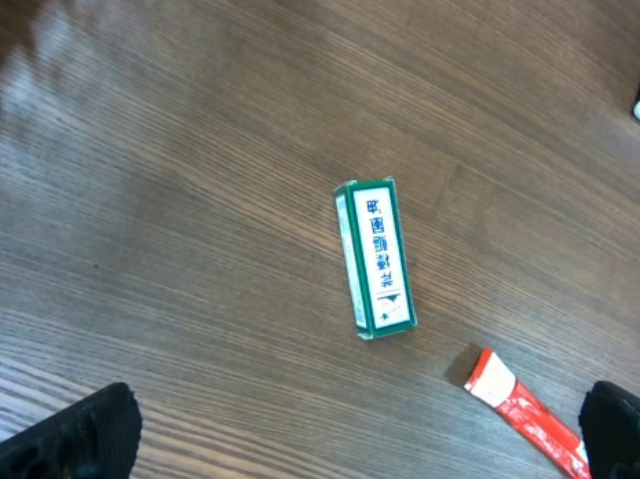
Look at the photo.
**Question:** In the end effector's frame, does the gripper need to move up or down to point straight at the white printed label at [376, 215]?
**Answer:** Down.

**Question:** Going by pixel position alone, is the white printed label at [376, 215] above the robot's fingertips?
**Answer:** Yes.

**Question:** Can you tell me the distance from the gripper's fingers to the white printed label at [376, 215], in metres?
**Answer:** About 0.186 m.

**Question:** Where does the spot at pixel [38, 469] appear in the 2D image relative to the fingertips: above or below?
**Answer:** Below.

